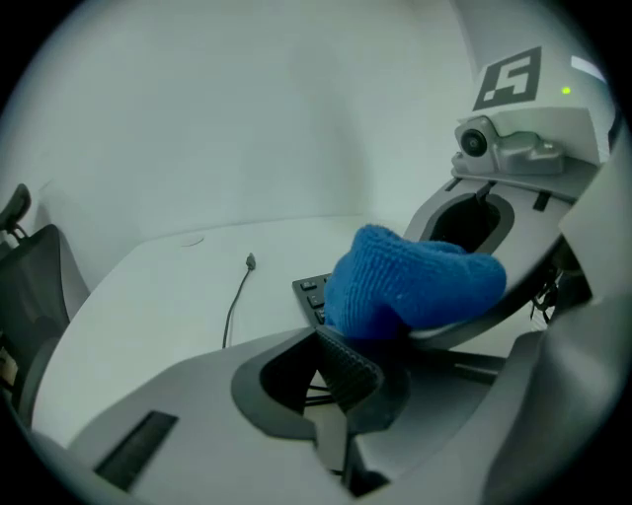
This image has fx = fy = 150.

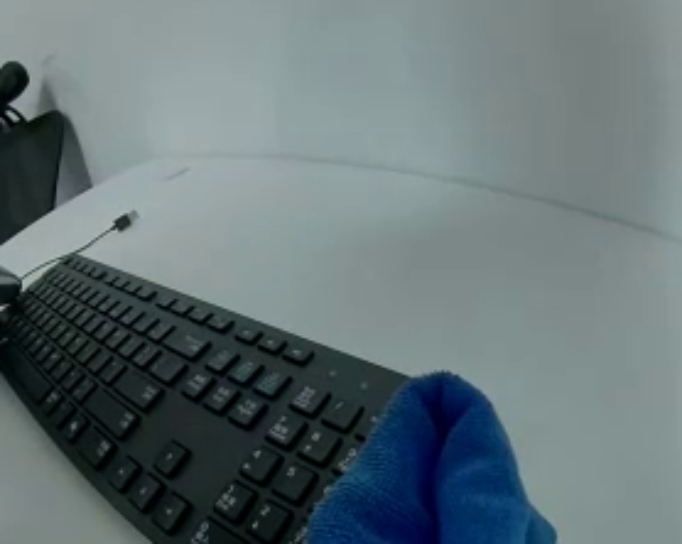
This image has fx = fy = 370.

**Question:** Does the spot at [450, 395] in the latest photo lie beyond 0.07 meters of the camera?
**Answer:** Yes

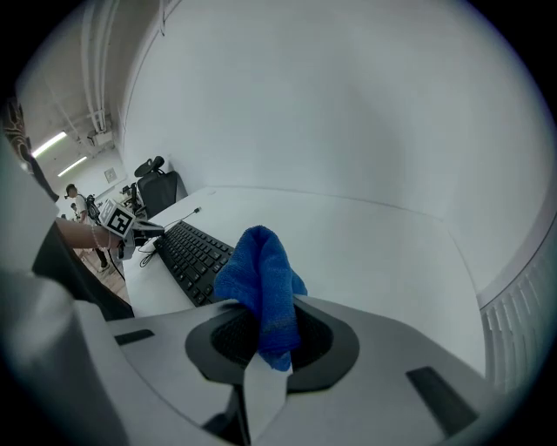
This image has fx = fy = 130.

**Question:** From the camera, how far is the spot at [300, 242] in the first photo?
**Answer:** Roughly 0.324 meters from the viewpoint.

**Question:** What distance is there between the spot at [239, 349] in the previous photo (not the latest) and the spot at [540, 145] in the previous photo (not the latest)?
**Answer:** The distance is about 0.375 meters.

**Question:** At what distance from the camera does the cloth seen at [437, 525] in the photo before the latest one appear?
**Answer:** The cloth seen at [437, 525] in the photo before the latest one sits about 0.078 meters away.

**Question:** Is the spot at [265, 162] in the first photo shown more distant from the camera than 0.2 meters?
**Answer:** Yes

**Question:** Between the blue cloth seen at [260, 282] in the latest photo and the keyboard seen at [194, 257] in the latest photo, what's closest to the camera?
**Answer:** The blue cloth is closer to the camera.

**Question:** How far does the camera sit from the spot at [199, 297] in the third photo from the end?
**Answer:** Around 0.161 meters.

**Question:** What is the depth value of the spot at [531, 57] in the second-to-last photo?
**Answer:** Somewhere near 0.359 meters.

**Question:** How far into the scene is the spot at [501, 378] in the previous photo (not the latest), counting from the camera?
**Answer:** Approximately 0.198 meters.

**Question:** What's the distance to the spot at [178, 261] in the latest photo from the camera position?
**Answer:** Maybe 0.253 meters.

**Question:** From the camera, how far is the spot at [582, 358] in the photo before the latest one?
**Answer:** Around 0.199 meters.

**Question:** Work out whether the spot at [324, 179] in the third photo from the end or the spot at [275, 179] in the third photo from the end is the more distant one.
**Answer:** The spot at [324, 179] in the third photo from the end sits farther back.

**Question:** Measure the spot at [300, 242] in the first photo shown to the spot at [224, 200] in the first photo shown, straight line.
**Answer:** Around 0.255 meters.

